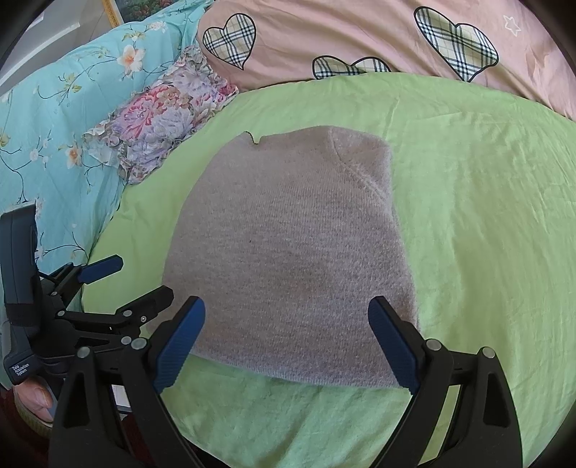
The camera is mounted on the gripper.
Q1. Tell me the distance from the viewpoint to the spot at column 104, row 213. [inches]
A1. Around 15.8 inches

Q2. Which sits in front relative to the camera, the spot at column 229, row 277 or the spot at column 379, row 95?
A2. The spot at column 229, row 277

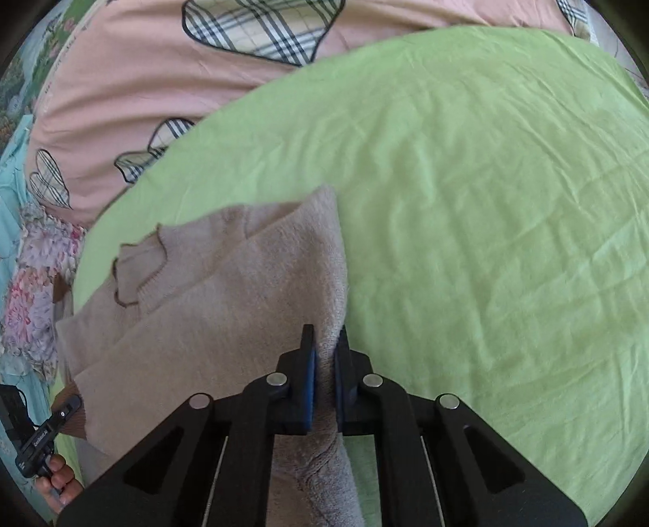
Q3. Tell me the distance from the viewpoint to the spot at column 520, row 285. [inches]
A3. Around 3.7 inches

Q4. Which sits in front relative to the camera, the spot at column 334, row 136 or the spot at column 136, row 237?
A4. The spot at column 334, row 136

